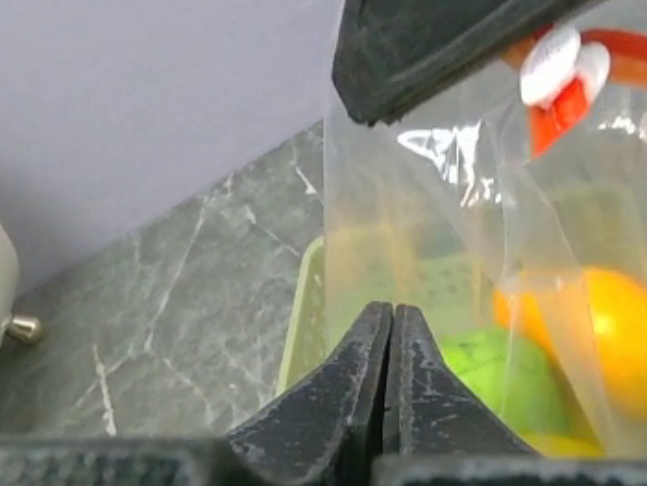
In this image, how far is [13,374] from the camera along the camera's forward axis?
637mm

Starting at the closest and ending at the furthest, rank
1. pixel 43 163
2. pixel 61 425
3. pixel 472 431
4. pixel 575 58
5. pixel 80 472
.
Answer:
pixel 80 472, pixel 472 431, pixel 575 58, pixel 61 425, pixel 43 163

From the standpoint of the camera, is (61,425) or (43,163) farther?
(43,163)

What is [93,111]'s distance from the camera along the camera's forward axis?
644 mm

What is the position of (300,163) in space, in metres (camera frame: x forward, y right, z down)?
(0.691, -0.020, -0.075)

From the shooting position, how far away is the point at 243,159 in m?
0.724

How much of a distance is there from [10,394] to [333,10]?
429 mm

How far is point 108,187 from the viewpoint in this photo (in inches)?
27.12

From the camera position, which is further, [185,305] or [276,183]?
[276,183]

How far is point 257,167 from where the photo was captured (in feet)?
2.336

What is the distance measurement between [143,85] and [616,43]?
567mm

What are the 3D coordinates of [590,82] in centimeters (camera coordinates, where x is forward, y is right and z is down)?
(12.3, 4.7, -2.9)

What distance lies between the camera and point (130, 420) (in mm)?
550

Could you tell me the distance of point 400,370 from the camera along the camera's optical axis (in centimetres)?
10.6

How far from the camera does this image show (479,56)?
0.132 meters

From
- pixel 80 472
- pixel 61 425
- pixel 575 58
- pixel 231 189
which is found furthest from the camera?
pixel 231 189

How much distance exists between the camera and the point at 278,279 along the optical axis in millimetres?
592

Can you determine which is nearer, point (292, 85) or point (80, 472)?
point (80, 472)

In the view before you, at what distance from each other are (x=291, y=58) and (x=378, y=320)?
1.913 feet

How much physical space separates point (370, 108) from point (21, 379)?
0.564 meters

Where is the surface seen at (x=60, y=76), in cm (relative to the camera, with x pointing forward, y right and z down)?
(61.8, -21.1, -13.5)

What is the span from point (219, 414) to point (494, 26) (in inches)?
17.30

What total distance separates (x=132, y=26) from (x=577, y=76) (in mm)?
551
